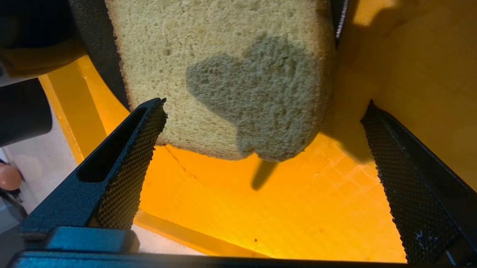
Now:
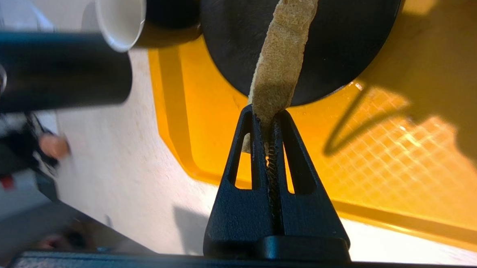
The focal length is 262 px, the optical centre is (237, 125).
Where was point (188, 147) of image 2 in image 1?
hidden
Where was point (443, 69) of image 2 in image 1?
[448, 85]
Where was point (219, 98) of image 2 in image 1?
hidden
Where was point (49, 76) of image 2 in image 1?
out of view
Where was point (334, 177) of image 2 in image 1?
[289, 238]
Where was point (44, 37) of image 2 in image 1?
out of view
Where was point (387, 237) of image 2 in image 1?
out of view
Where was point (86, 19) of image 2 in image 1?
out of view
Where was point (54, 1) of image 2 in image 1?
out of view
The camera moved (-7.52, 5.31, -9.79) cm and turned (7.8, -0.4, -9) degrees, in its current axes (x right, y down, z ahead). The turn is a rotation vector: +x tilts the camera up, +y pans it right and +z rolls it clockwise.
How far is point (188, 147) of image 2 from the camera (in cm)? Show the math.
Match in image 1: hidden, so can't triangulate
Depth by eye ≈ 38.2 cm
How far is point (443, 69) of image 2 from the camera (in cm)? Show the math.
Match in image 1: (448, 85)
Lens distortion: small
Corrected for the turn = (448, 85) rotated by (-7.8, 0.4, 9) degrees = (451, 154)
Disparity in y = 154 - 69 = 85 px
Pixels from centre = 154 - 125 = 29 px
Depth = (focal length · move down - pixels from centre · move ahead) / disparity = (262 · 5.31 - 29 · (-9.79)) / 85 = (1391.22 - (-283.91)) / 85 = 1675.13 / 85 = 19.7 cm
